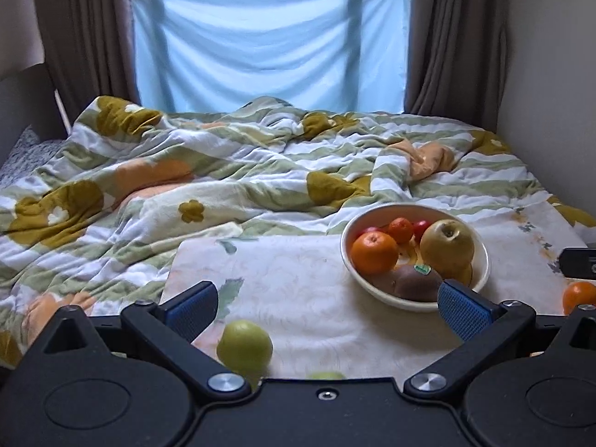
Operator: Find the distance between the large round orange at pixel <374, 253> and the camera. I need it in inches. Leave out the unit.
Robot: 15.7
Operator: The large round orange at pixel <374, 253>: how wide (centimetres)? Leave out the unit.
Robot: 5.8
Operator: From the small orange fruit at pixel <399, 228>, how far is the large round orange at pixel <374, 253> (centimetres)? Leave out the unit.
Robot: 7.6
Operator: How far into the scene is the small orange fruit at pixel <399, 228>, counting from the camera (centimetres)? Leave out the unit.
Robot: 45.5
